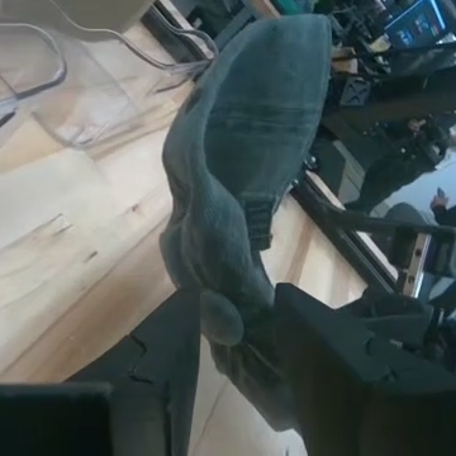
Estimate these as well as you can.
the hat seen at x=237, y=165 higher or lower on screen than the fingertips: higher
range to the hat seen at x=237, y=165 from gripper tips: 7 centimetres
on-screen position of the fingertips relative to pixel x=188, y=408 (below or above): above
